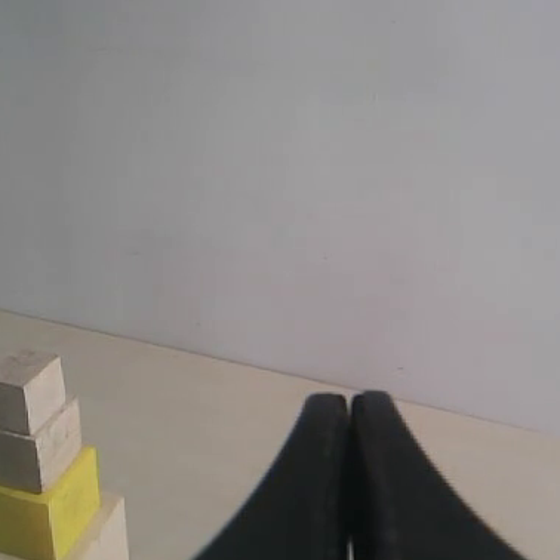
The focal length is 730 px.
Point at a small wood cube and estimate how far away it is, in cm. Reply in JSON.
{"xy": [21, 390], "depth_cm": 46.4}
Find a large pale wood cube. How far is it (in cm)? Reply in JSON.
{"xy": [18, 461], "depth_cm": 48.7}
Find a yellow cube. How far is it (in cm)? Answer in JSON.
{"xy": [37, 528], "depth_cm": 50.8}
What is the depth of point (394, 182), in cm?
71.7
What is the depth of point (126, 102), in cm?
77.4
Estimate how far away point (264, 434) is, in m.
0.764
